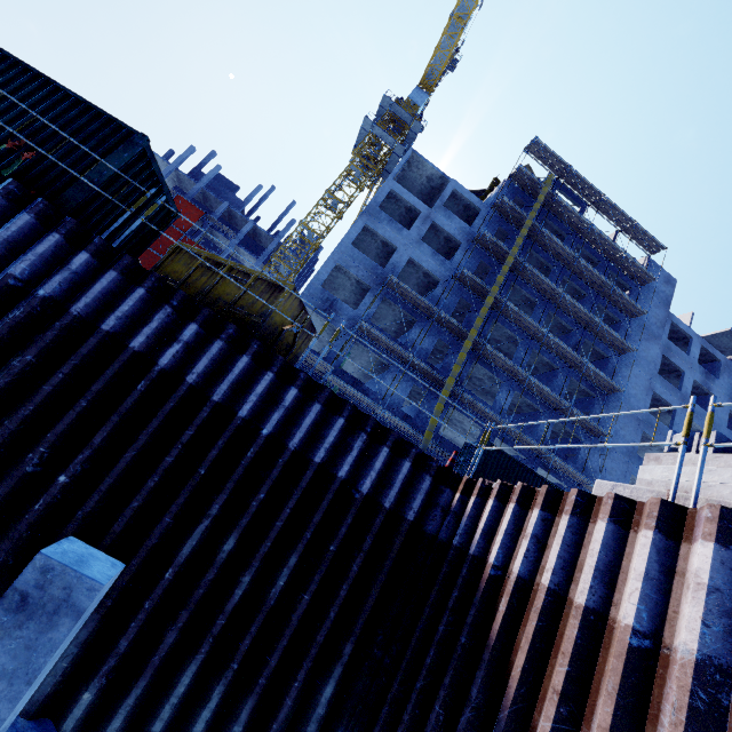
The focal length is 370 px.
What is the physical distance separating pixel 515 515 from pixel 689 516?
2174mm

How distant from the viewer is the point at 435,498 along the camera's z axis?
6941mm

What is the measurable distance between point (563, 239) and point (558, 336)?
30.0 ft

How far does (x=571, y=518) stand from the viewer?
14.7 feet

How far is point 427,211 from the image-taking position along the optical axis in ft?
93.1

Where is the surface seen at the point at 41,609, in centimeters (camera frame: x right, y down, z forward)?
(-267, 200, 302)

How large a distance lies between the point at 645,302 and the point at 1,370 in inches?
1679

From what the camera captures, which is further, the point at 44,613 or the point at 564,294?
the point at 564,294

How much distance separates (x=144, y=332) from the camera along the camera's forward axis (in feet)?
19.5

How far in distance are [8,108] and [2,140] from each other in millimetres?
823

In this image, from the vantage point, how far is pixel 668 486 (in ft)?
22.5

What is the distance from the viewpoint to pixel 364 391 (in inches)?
930

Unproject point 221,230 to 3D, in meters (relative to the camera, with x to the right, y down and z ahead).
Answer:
(-18.73, -17.54, 47.38)

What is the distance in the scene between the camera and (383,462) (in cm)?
671

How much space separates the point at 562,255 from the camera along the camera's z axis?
30.6m

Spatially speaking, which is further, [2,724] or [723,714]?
[2,724]

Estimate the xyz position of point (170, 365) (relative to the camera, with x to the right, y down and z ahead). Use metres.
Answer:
(-3.20, -0.01, 6.00)

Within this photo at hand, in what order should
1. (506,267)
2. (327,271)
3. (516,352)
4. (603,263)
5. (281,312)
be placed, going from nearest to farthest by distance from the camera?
1. (281,312)
2. (327,271)
3. (506,267)
4. (516,352)
5. (603,263)

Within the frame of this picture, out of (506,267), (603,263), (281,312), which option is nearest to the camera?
(281,312)

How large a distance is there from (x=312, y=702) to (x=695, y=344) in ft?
144

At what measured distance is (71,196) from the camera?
6977 mm

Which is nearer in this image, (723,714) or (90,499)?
(723,714)

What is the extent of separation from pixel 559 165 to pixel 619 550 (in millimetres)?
37829
